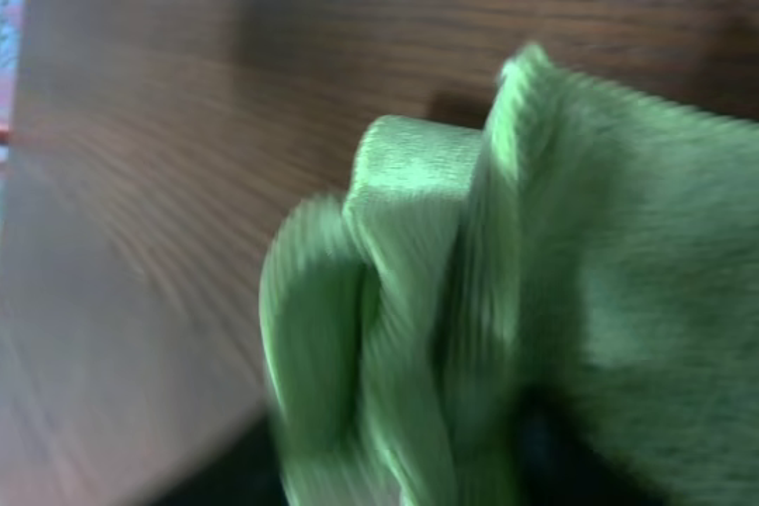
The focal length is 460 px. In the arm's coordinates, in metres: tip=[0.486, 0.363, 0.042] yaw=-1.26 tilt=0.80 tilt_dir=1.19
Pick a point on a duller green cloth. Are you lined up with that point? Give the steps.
Duller green cloth: pixel (602, 250)
Going straight down, the gripper lands at: (408, 418)
Gap right in the picture ≈ 0.030 m
Gap up in the picture ≈ 0.035 m
Picture right, in the arm's axes = (cos(yaw), sin(yaw)) = (cos(-1.26), sin(-1.26)) = (0.306, -0.952)
Picture up, in the arm's axes = (-sin(yaw), cos(yaw)) = (0.952, 0.306)
Move = gap right * picture right + gap up * picture up = 0.030 * (0.306, -0.952) + 0.035 * (0.952, 0.306) = (0.043, -0.018) m
Target = tip + move = (0.486, 0.363) + (0.043, -0.018) = (0.529, 0.345) m
Distance to move = sqrt(0.043^2 + (-0.018)^2) = 0.047 m
Lined up (within 0.02 m)? 0.047 >= 0.02, so no
